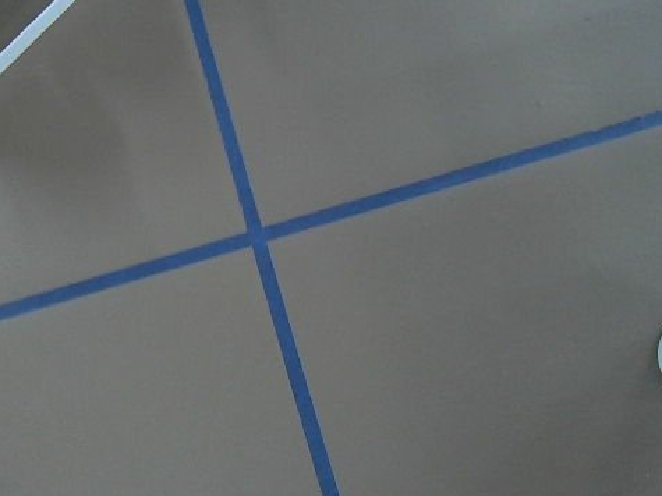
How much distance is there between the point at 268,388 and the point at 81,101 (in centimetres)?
23.0

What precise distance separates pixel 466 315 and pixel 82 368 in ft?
0.803

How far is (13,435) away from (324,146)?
10.61 inches

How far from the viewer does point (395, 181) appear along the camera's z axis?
431mm

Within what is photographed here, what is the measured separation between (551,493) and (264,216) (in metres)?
0.245

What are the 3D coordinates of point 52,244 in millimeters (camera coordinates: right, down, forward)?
(-182, -2, 413)

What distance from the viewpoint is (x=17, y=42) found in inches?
16.81

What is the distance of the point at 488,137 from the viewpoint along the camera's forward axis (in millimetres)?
438

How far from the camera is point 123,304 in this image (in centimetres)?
40.9

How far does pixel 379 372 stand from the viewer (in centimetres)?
41.0

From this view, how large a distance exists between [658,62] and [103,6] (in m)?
0.383

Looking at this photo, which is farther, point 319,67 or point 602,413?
point 319,67

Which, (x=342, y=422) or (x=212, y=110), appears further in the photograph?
(x=212, y=110)

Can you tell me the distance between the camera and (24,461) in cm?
39.1

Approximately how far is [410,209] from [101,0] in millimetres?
260

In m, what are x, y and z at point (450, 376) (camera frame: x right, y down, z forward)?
(0.074, 0.080, 0.412)

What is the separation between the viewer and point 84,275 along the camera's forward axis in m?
0.411

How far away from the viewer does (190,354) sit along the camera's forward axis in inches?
15.98

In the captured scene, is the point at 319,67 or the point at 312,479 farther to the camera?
the point at 319,67

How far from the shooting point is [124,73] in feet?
1.427

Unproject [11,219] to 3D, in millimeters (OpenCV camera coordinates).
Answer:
(-210, -19, 415)
